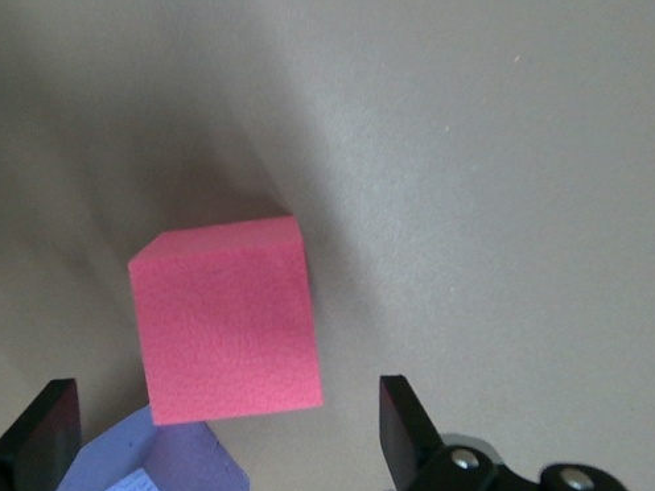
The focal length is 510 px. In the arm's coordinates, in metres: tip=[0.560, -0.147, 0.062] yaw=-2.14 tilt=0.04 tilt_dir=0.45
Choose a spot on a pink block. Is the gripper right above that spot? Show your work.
Pink block: pixel (222, 294)
Where the gripper would land: (232, 377)
Gap right in the image ≈ -0.003 m
Gap up in the image ≈ 0.028 m
Image right, in the arm's axes = (cos(yaw), sin(yaw)) = (cos(-2.14), sin(-2.14)) = (-0.539, -0.842)
Image up, in the arm's axes = (-sin(yaw), cos(yaw)) = (0.842, -0.539)
Move = gap right * image right + gap up * image up = -0.003 * (-0.539, -0.842) + 0.028 * (0.842, -0.539) = (0.025, -0.013) m
Target = tip + move = (0.560, -0.147) + (0.025, -0.013) = (0.585, -0.160) m
Distance to move = sqrt(0.025^2 + (-0.013)^2) = 0.028 m
Lined up (within 0.02 m)? 0.028 >= 0.02, so no
